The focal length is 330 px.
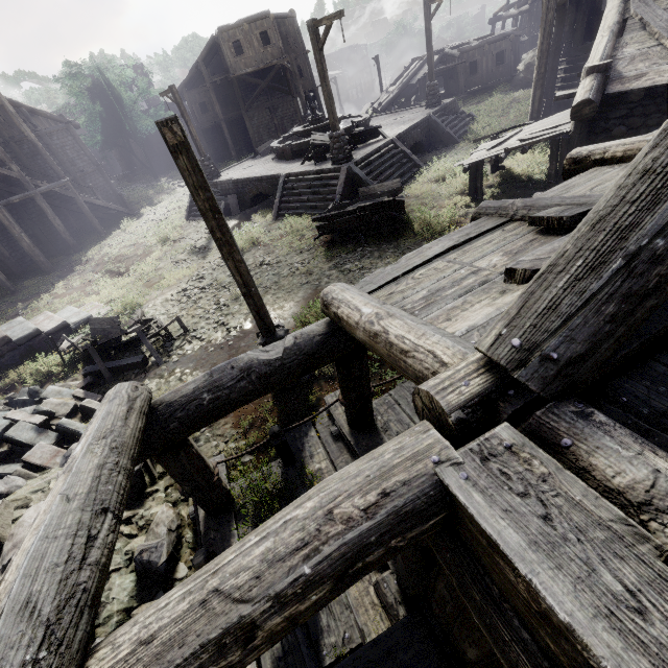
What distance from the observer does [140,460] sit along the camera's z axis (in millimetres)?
3395

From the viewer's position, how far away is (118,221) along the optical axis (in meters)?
26.1

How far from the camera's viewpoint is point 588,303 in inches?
52.7

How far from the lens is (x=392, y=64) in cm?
7569

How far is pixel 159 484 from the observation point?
19.1ft

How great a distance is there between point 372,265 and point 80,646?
951 cm

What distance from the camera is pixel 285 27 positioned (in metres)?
29.1

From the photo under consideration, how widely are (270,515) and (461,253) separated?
13.8 ft

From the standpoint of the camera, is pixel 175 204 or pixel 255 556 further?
pixel 175 204

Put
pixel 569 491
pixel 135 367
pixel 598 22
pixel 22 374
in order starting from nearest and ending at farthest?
pixel 569 491, pixel 135 367, pixel 22 374, pixel 598 22

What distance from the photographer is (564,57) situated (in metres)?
14.9

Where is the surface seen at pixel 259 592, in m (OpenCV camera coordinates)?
(-0.29, 1.00, 1.30)

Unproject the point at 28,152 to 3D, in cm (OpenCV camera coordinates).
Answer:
(-1961, -1163, 2145)

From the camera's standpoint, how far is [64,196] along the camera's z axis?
2202 centimetres

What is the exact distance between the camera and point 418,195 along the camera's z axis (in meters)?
13.6

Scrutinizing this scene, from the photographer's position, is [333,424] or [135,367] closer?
[333,424]

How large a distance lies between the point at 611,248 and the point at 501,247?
1999mm

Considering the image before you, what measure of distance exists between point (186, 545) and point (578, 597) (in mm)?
5417

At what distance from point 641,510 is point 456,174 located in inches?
616

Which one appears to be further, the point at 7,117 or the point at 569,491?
the point at 7,117

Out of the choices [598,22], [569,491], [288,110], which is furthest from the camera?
[288,110]

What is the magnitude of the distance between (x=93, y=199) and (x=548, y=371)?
2917 centimetres

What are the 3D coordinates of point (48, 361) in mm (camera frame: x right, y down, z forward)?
(-8794, 852, 10289)
